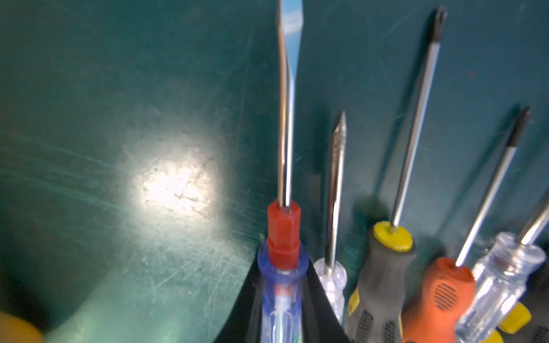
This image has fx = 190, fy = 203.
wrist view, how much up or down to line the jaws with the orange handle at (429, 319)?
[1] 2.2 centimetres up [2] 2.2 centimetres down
[2]
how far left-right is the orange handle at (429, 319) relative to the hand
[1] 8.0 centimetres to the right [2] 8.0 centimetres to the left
[1]
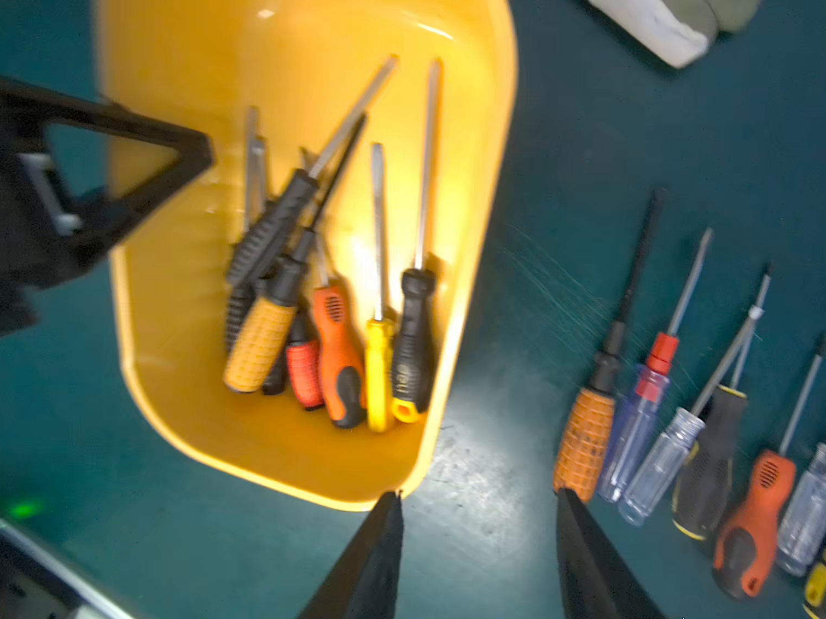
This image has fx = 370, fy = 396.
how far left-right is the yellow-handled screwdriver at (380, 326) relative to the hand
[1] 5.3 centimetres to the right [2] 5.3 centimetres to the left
[2]
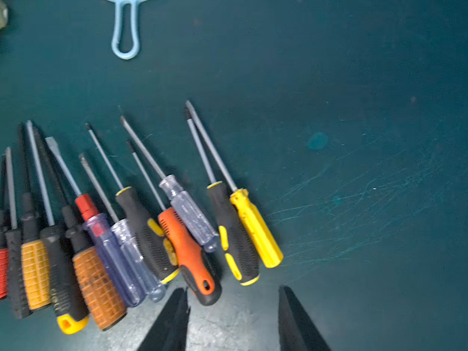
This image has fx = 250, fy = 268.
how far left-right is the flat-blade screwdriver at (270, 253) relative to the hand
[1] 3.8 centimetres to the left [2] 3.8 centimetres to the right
[2]
